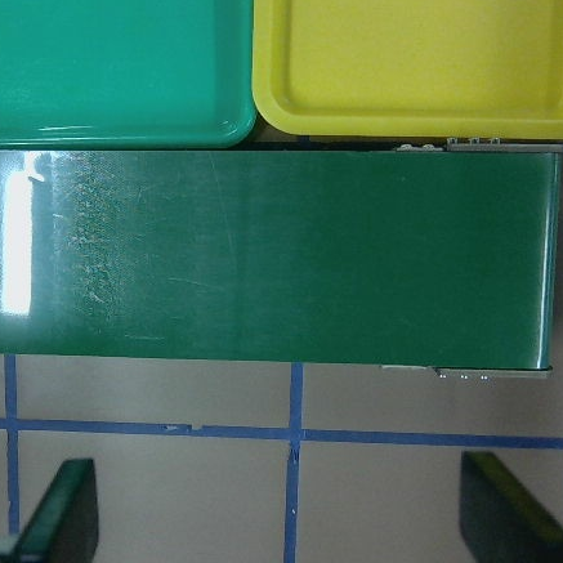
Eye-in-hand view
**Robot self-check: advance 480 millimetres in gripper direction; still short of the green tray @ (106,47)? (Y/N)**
N

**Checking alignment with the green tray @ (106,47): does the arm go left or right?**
left

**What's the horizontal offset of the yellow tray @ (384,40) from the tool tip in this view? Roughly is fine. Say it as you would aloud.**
right one hundred seven millimetres

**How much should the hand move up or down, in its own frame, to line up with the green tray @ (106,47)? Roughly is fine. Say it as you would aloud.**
up one hundred eighty-eight millimetres

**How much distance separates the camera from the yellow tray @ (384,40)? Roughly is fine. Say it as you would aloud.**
four hundred sixty-eight millimetres

